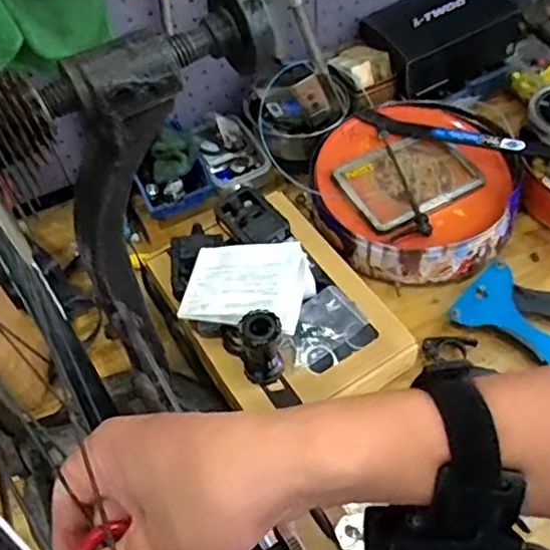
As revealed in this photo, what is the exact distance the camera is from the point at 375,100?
3.292 feet

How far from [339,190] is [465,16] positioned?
1.285ft

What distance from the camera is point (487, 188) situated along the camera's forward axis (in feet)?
2.930

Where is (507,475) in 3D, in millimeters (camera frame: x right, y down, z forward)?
(93, 80, 253)

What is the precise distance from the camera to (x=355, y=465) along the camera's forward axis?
0.807 feet

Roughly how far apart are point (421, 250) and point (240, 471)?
2.025ft

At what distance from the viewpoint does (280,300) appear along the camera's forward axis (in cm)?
73.3

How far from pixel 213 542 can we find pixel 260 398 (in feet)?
1.601

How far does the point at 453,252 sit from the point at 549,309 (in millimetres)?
148

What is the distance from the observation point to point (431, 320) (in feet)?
2.800

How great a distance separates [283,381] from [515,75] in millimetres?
680

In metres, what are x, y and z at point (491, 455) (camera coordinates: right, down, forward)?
(0.086, 0.072, 0.251)

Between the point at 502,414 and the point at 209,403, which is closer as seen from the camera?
the point at 502,414

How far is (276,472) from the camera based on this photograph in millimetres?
242

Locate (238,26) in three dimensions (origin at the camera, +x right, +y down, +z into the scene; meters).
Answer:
(-0.022, -0.147, 0.370)

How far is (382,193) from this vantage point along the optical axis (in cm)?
87.2

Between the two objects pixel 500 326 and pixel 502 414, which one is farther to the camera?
pixel 500 326

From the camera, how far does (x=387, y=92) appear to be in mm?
1011

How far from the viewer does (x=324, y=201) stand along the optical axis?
2.892ft

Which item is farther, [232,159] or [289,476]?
[232,159]

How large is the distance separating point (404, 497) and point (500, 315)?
1.964 ft

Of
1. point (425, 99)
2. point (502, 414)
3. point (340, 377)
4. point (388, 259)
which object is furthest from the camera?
point (425, 99)

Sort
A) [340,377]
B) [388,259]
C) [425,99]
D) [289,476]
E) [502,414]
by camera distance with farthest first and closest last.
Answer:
[425,99], [388,259], [340,377], [502,414], [289,476]
